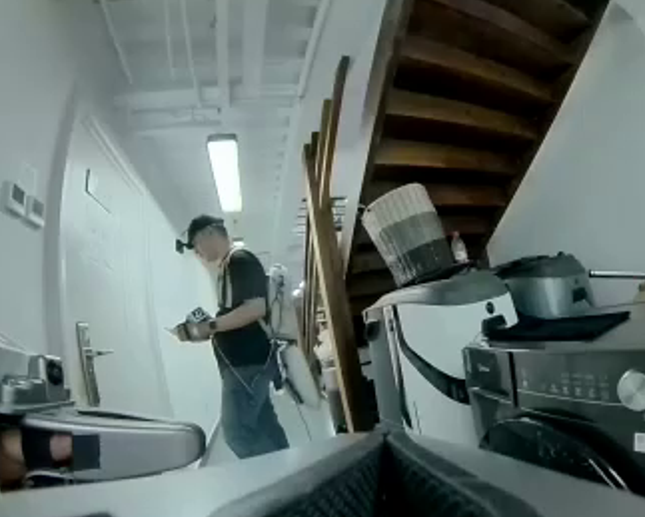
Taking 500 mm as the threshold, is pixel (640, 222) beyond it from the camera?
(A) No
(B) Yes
B
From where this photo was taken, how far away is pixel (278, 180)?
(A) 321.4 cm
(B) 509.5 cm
A
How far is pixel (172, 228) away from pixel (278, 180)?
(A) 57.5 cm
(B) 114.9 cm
B
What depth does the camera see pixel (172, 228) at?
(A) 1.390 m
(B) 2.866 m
B
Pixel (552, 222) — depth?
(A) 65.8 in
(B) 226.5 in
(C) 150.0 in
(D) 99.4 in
A
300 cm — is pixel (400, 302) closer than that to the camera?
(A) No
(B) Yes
B
